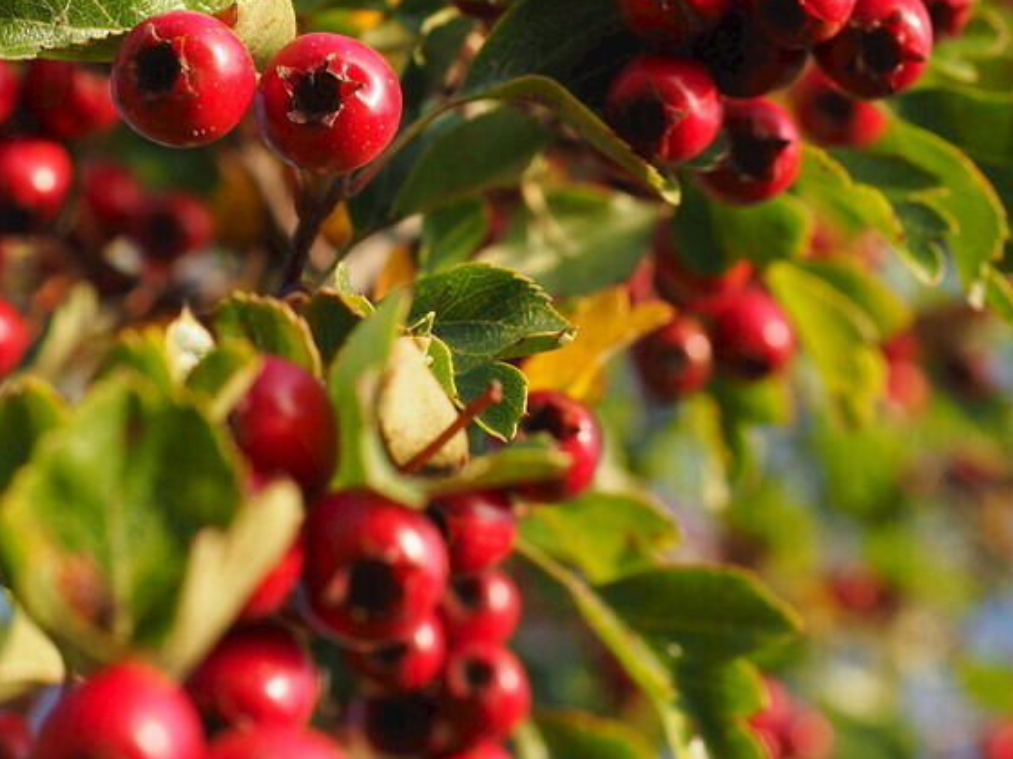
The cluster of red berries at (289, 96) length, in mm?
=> 20 mm
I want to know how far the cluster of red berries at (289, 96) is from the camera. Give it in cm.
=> 13.9 cm
